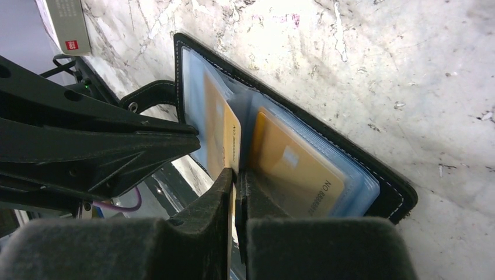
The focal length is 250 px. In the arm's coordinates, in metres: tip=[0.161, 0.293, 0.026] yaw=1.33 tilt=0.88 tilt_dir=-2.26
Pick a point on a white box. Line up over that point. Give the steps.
White box: at (60, 11)
Going straight down, the gripper lands at: (256, 162)
Gap right in the image ≈ -0.290 m
Gap up in the image ≈ 0.074 m
Image right, in the arm's axes = (cos(yaw), sin(yaw)) = (cos(1.33), sin(1.33)) = (0.238, 0.971)
Image up, in the arm's axes = (-sin(yaw), cos(yaw)) = (-0.971, 0.238)
Move = gap right × image right + gap up × image up = -0.290 × (0.238, 0.971) + 0.074 × (-0.971, 0.238) = (-0.141, -0.264) m
Goal = tip + move = (0.161, 0.293) + (-0.141, -0.264) = (0.020, 0.029) m
Length of the move = √((-0.141)² + (-0.264)²) = 0.299 m
Already lined up (within 0.02 m)? 0.299 ≥ 0.02, so no
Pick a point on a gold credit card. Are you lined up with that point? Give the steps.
Gold credit card: at (299, 179)
Going straight down, the gripper lands at: (256, 162)
Gap right in the image ≈ 0.040 m
Gap up in the image ≈ 0.016 m (measured in the arm's xy plane; from this camera angle, the point appears below the landing spot)
Image right, in the arm's axes = (cos(yaw), sin(yaw)) = (cos(1.33), sin(1.33)) = (0.238, 0.971)
Image up, in the arm's axes = (-sin(yaw), cos(yaw)) = (-0.971, 0.238)
Move = gap right × image right + gap up × image up = 0.040 × (0.238, 0.971) + 0.016 × (-0.971, 0.238) = (-0.006, 0.043) m
Goal = tip + move = (0.161, 0.293) + (-0.006, 0.043) = (0.155, 0.336) m
Length of the move = √((-0.006)² + 0.043²) = 0.043 m
Lined up (within 0.02 m)? 0.043 ≥ 0.02, so no
